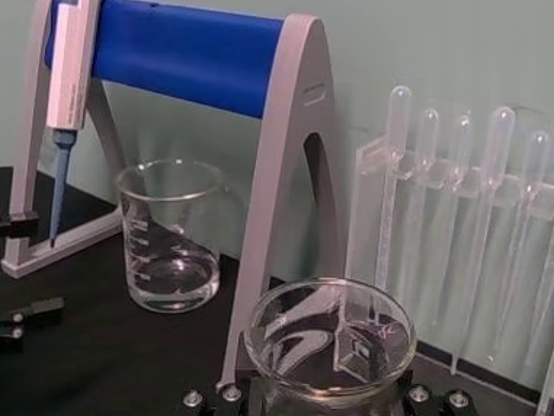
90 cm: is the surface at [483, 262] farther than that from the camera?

No

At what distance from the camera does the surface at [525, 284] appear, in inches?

16.7 in

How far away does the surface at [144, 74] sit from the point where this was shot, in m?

0.448 m

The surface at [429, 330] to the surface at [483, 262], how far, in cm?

8.7 cm

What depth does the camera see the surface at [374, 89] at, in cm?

44.7 cm

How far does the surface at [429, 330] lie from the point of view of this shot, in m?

0.490 m

